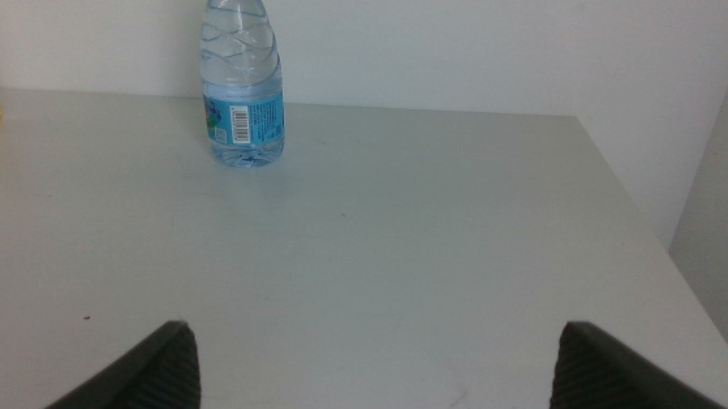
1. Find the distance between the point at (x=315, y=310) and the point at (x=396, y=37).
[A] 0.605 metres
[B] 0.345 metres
[B]
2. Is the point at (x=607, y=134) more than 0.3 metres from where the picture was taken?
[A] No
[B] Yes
[B]
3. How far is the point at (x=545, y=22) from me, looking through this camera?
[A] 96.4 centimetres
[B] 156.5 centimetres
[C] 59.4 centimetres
[C]
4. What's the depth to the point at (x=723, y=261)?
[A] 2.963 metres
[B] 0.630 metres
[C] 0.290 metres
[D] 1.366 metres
[B]
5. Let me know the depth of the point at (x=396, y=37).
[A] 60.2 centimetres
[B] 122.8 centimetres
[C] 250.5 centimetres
[A]
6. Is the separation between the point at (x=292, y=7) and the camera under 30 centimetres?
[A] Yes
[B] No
[B]
